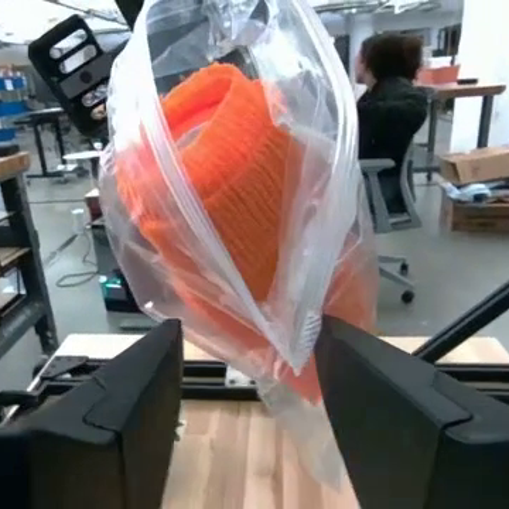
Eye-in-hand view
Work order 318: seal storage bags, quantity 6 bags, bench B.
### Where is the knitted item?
The orange knitted item is inside a clear zip bag.

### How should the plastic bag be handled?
Grip it gently but firmly so the thin plastic doesn't slip or tear.

### How far is the spot located at <229, 184> beyond where the jaws currently end, along the gripper axis? Tell me briefly.
Something like 1.4 centimeters.

### Which horizontal and vertical shift centers the end effector on the spot located at <229, 184>? Answer in a sentence.
The offset is 0.6 centimeters to the left and 3.4 centimeters up.

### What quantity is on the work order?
6 bags

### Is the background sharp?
No, the background looks somewhat soft and blurry.

